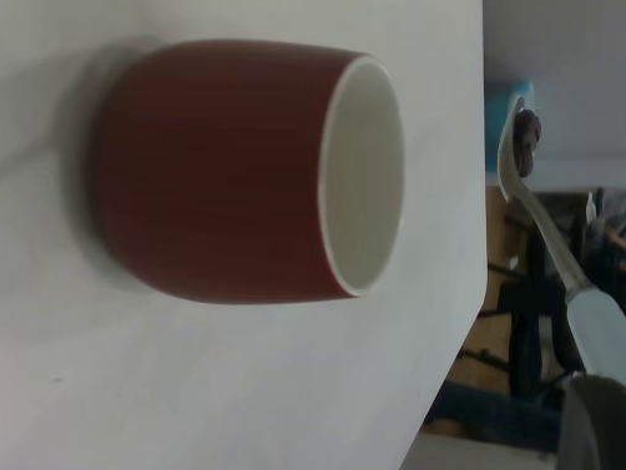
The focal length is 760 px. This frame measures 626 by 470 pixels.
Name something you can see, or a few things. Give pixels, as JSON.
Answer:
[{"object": "spoon", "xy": [546, 227]}]

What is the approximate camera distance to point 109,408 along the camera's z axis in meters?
0.278

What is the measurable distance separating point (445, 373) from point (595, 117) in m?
0.921

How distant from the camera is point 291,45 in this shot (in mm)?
252

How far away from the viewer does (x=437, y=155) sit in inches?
24.23

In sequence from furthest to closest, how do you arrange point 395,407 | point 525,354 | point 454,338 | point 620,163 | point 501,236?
1. point 501,236
2. point 525,354
3. point 620,163
4. point 454,338
5. point 395,407

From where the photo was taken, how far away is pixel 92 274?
0.873 ft

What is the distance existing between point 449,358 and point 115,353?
0.470m

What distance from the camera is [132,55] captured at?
278 millimetres

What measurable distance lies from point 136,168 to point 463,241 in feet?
1.687

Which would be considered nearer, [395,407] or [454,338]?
[395,407]

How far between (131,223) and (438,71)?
1.344 ft

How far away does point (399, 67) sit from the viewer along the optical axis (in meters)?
0.523

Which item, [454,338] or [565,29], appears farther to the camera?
[565,29]

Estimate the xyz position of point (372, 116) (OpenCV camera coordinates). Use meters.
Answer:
(0.021, -0.042, 0.270)

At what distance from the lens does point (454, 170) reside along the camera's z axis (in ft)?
2.194

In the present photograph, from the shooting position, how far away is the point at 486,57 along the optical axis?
146.1 centimetres

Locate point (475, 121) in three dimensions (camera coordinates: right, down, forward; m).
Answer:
(0.154, -0.107, 0.719)
